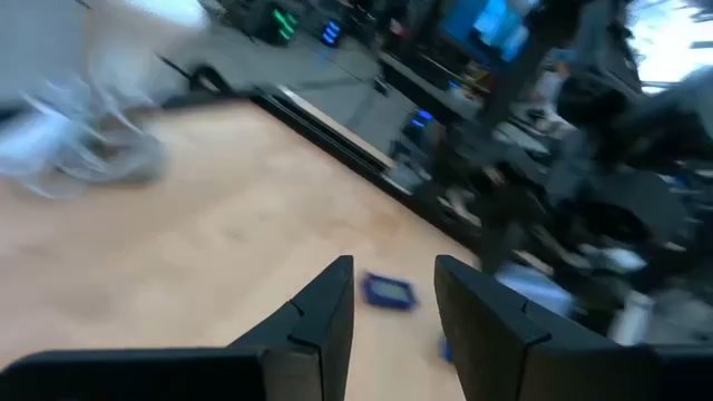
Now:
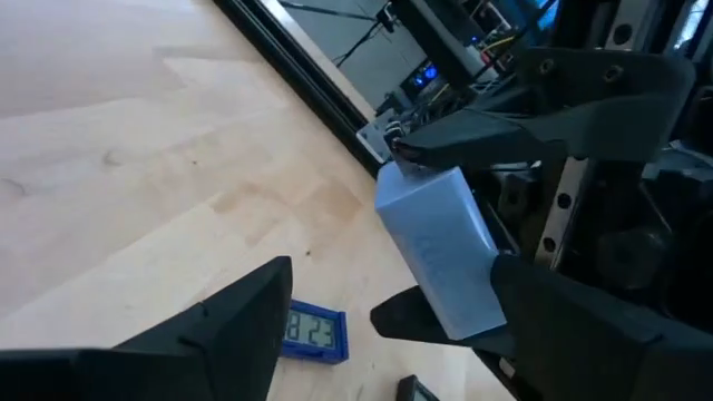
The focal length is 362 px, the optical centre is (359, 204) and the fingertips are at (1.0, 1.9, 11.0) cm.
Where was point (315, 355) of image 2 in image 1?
[398, 304]
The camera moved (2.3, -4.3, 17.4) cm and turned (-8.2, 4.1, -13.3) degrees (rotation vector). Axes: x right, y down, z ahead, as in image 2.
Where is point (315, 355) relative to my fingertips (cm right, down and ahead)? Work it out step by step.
Same point in image 1: (398, 304)
Lens distortion: small
Corrected for the turn = (398, 304) rotated by (8.2, -4.1, 13.3) degrees = (354, 253)
Disparity in y = 253 - 355 = -102 px
Pixels from centre = 253 - 204 = 49 px
Depth = (focal length * move down - pixels from centre * move ahead) / disparity = (362 * (-4.3) - 49 * 17.4) / (-102) = (-1556.6 - 852.6) / (-102) = -2409.2 / (-102) = 23.6 cm
Right of the camera = (x - centre x) * depth / focal length = (315 - 359) * 23.6 / 362 = -2.9 cm
Down from the camera = (y - centre y) * depth / focal length = (355 - 204) * 23.6 / 362 = 9.8 cm
From the fingertips = (right, down, depth) - fingertips = (-2.9, 9.8, 23.6) - (1.0, 1.9, 11.0) = (-3.9, 7.9, 12.6) cm
Is that point where the fingertips would close? no
